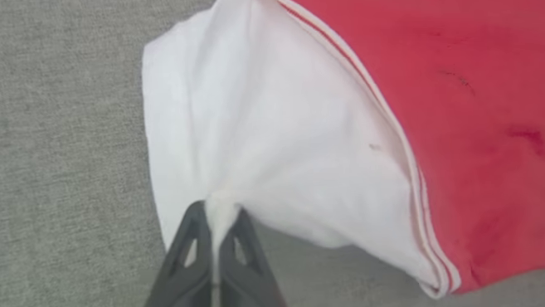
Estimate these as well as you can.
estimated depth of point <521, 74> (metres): 0.224
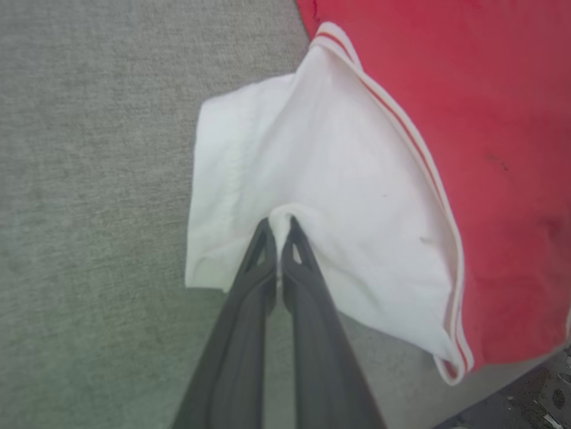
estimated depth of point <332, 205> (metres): 0.120
